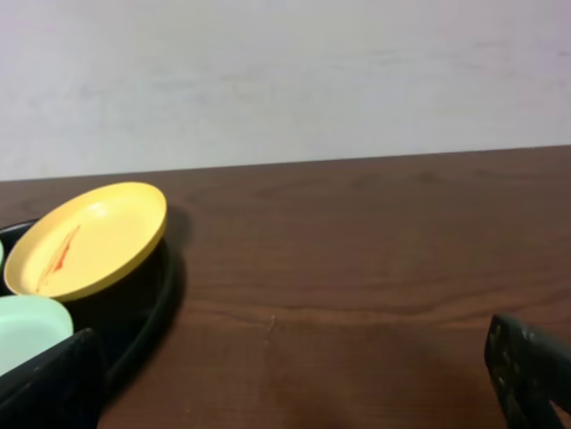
Query: Point <83, 38> is how far from the camera (cm)?
Result: ~55.0 centimeters
Query: What depth does the camera see point <261, 143> at (cm)?
Result: ~60.4 centimeters
Query: Let me know the depth of point <528, 118>. Use cm.
Result: ~54.2 centimeters
